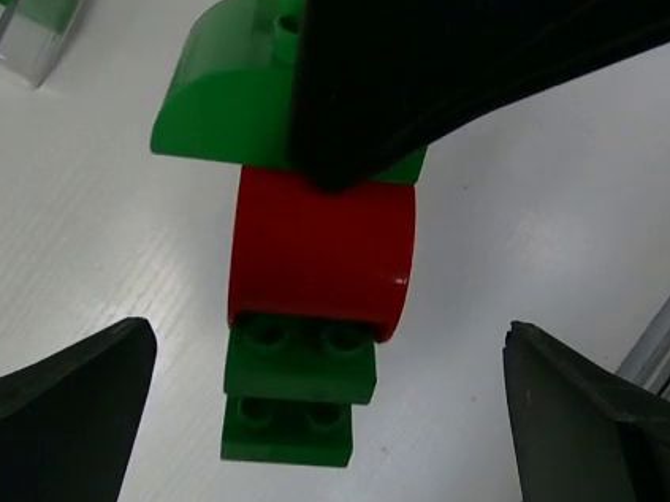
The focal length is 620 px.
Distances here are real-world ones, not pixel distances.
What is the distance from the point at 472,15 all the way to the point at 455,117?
0.02 meters

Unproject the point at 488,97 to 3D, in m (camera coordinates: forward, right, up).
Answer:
(0.091, 0.023, 0.022)

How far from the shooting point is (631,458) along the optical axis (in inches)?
3.00

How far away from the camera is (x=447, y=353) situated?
33.7cm

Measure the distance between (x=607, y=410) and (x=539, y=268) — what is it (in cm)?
26.3

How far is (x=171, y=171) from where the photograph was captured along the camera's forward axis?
12.24 inches

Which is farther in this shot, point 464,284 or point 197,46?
point 464,284

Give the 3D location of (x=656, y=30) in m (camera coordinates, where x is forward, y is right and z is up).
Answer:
(0.078, 0.041, 0.028)

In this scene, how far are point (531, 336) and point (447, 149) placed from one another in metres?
0.21

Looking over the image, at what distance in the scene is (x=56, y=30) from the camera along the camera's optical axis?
29.3 centimetres

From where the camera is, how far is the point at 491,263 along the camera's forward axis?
0.34m

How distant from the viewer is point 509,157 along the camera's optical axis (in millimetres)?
334

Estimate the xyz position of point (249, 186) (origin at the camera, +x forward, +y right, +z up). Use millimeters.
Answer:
(108, -15, 11)

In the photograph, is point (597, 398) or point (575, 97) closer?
point (597, 398)

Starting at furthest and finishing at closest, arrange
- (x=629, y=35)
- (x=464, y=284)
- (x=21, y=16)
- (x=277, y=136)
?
(x=464, y=284), (x=21, y=16), (x=277, y=136), (x=629, y=35)

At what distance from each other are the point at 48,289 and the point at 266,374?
22.4cm

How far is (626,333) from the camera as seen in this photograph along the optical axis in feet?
1.15

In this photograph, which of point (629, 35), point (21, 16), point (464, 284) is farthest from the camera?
point (464, 284)

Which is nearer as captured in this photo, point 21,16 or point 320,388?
point 320,388

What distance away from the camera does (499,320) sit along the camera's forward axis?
0.34m

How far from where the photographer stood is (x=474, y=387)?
0.34m

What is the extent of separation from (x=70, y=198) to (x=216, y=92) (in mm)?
231
